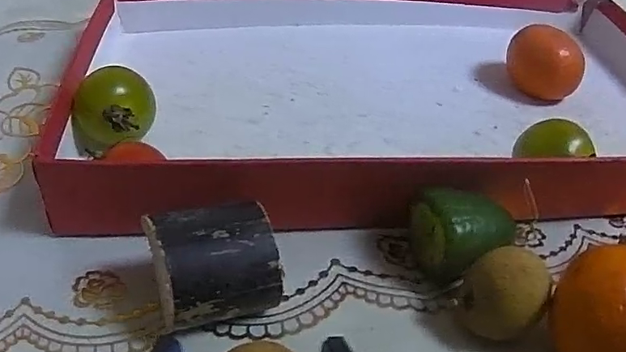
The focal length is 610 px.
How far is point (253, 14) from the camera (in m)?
0.346
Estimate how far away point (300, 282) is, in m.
0.196
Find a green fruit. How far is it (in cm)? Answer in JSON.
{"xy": [457, 227], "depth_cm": 18.0}
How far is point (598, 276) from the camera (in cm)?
15.0
